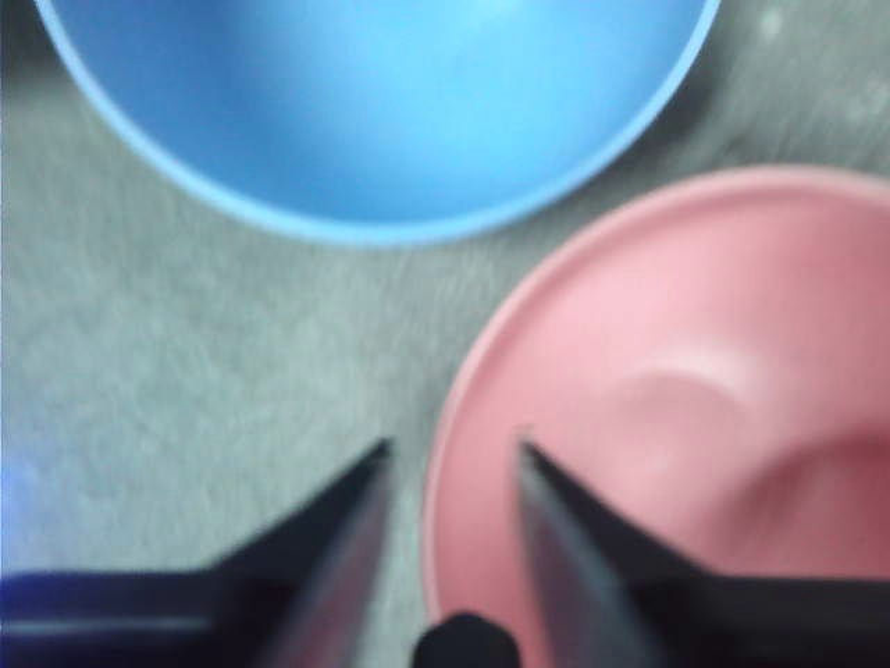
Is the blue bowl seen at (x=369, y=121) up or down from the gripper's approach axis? up
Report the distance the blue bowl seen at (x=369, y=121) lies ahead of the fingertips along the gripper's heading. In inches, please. 3.6 in
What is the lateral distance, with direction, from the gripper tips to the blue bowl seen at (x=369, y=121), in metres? left: 0.026 m
